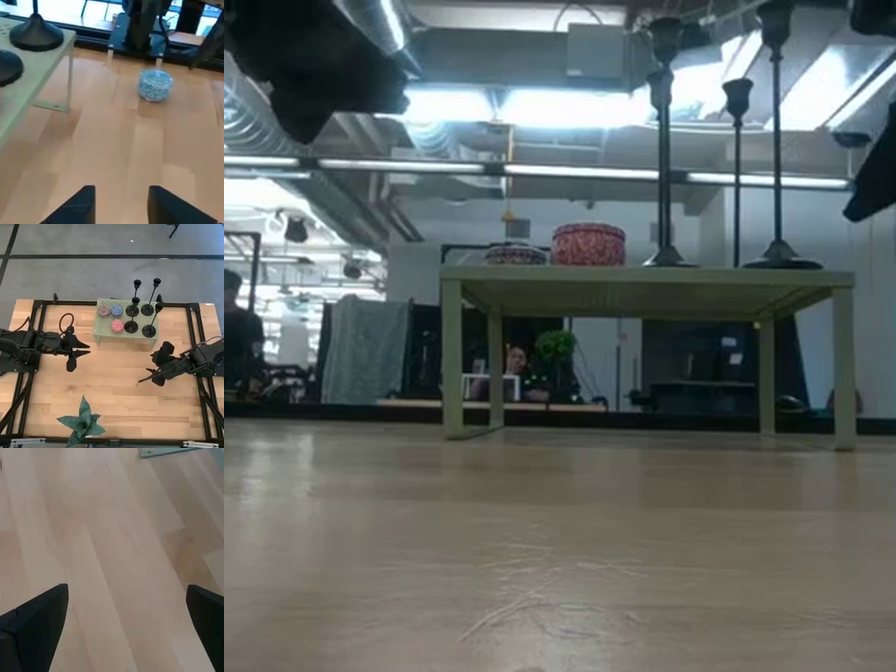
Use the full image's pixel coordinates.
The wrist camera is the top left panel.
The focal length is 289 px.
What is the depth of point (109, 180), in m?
0.39
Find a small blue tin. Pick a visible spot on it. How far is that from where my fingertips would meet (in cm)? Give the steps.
Where the fingertips would meet: at (120, 198), depth ≈ 11.0 cm
Small blue tin: at (155, 84), depth ≈ 50.4 cm
Ahead = object depth - fingertip depth = 50.4 - 11.0 = 39.4 cm
Right of the fingertips ≈ 9.7 cm
Down from the fingertips ≈ -12.9 cm
Distance = √(ahead² + right² + down²) = √(39.4² + 9.7² + (-12.9)²) = 42.6 cm
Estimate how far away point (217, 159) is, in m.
0.44
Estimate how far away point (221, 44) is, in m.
0.33
